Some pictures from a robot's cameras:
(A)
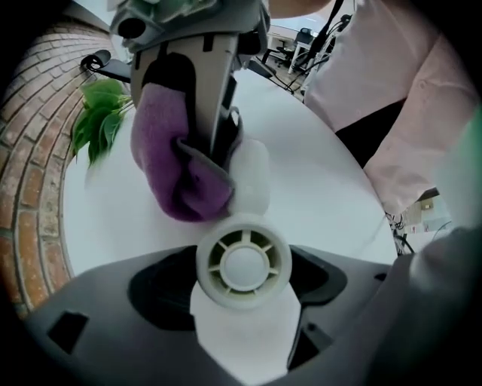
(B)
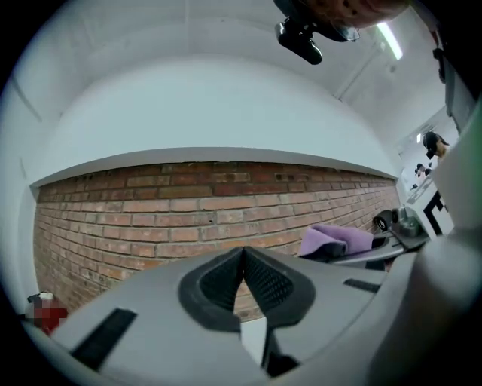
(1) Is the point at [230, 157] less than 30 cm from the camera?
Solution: No.
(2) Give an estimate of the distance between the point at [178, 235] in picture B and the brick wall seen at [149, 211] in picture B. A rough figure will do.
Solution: Around 16 cm.
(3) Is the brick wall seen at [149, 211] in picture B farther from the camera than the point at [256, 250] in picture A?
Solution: Yes.
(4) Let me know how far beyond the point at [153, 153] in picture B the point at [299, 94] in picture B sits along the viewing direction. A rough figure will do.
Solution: Around 39 cm.
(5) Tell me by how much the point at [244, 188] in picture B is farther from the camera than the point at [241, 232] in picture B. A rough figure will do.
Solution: Around 7 cm.
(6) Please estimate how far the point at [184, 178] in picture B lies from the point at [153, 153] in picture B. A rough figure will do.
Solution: Around 16 cm.
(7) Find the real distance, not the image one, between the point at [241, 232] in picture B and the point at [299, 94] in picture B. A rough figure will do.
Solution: Around 117 cm.
